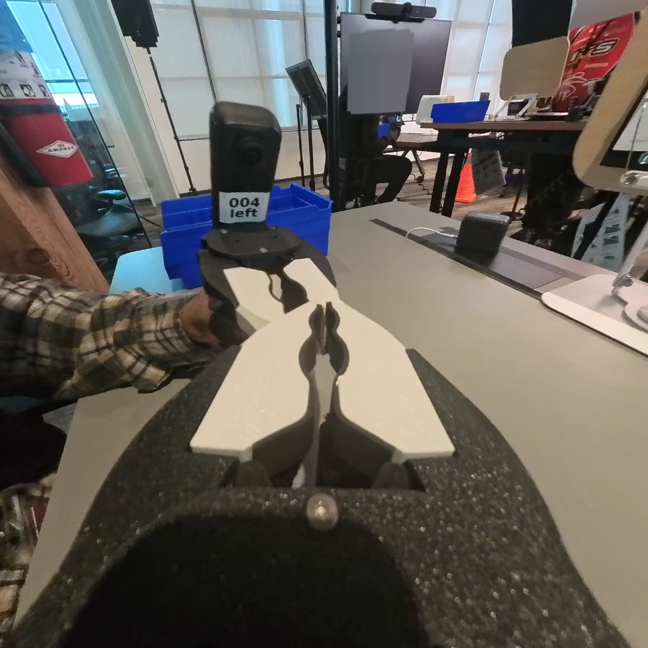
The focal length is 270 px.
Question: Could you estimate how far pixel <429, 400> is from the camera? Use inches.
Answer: 3.0in

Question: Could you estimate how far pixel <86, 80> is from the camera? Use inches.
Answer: 125.6in

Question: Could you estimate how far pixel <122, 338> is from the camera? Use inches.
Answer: 10.4in

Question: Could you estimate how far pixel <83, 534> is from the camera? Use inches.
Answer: 1.9in

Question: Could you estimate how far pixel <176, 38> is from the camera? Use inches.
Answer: 139.9in

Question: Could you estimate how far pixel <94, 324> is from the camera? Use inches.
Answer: 10.8in

